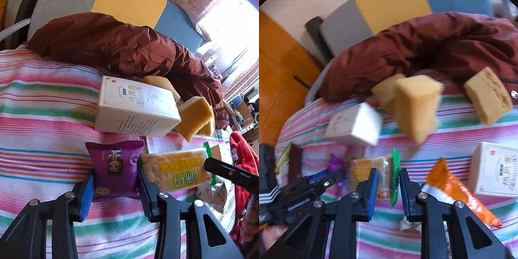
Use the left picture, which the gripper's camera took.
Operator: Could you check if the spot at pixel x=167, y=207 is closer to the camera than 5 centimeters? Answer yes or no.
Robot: no
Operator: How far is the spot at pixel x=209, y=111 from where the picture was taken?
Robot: It's about 18.0 centimeters away.
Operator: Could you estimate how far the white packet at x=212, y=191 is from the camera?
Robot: 15.2 centimeters from the camera.
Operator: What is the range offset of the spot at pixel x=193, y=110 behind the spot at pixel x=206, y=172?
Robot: About 5.9 centimeters.
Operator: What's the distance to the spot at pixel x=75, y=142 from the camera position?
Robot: About 12.9 centimeters from the camera.
